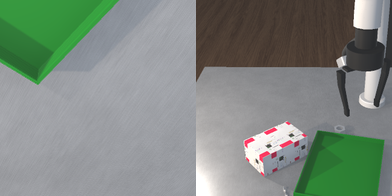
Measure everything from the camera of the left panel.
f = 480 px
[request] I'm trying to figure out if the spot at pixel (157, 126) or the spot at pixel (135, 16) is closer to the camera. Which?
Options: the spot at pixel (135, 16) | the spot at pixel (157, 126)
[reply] the spot at pixel (135, 16)
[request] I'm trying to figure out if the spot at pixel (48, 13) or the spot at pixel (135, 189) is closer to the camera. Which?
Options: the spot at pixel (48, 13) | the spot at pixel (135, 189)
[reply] the spot at pixel (48, 13)
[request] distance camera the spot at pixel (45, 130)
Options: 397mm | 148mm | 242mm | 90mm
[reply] 397mm
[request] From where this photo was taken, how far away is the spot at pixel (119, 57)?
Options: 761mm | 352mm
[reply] 352mm
